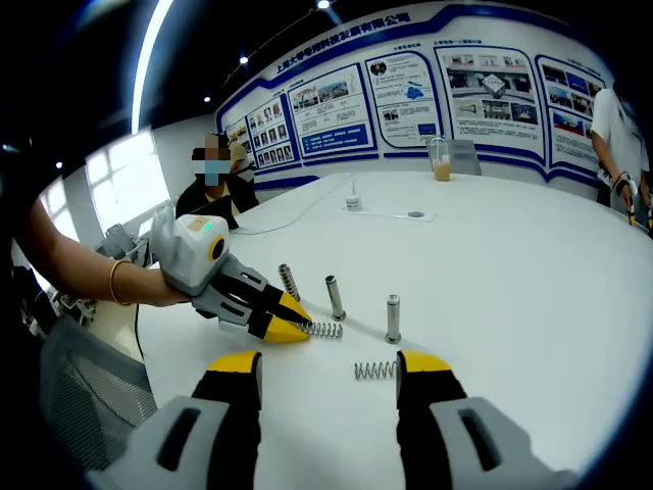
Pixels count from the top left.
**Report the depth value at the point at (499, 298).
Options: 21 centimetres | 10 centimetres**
21 centimetres

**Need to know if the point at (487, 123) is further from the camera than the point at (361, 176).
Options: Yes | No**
Yes

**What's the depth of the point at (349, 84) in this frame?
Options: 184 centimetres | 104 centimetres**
184 centimetres

